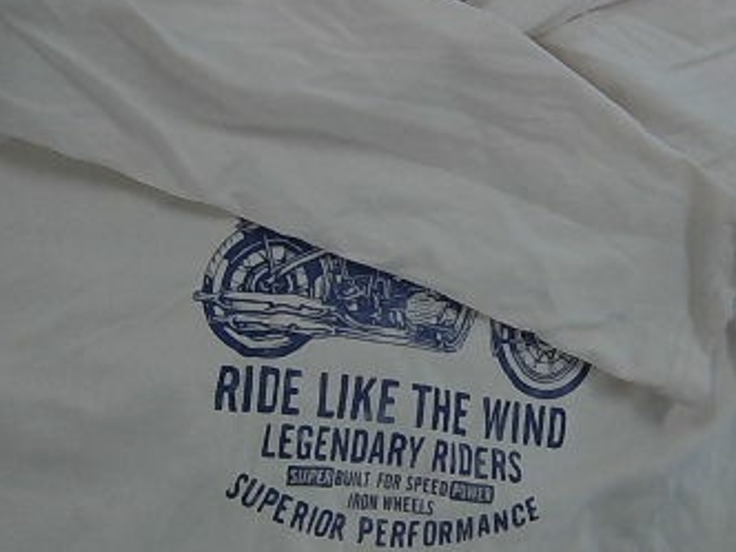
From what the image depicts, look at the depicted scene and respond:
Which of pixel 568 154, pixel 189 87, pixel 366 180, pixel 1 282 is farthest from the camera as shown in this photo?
pixel 568 154

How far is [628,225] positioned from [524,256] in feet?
0.18

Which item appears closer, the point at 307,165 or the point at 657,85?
the point at 307,165

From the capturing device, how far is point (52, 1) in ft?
1.19

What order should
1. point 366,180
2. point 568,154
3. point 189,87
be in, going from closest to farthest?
point 189,87
point 366,180
point 568,154

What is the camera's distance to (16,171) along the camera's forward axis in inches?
14.10

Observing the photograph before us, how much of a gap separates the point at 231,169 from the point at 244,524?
0.13 m

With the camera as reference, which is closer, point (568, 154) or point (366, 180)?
point (366, 180)

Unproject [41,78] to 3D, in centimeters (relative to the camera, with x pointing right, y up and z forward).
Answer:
(-11.5, 6.9, 36.1)

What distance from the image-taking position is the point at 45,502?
35.6 cm

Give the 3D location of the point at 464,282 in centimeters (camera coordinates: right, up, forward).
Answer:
(4.0, -0.3, 42.3)

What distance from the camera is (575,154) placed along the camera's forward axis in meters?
0.45

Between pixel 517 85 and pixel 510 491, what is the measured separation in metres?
0.17

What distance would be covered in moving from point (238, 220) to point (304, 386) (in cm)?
6.8

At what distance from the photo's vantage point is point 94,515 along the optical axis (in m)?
0.36

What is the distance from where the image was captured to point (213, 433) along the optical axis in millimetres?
378

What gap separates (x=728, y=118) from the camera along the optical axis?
48.1 centimetres

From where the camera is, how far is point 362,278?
16.15 inches

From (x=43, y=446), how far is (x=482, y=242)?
7.36 inches

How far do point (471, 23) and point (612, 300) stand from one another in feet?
0.44

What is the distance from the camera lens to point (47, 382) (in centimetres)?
35.8

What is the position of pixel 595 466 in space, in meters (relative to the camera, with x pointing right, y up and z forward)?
(0.097, -0.081, 0.444)

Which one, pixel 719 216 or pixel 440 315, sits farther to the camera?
pixel 719 216
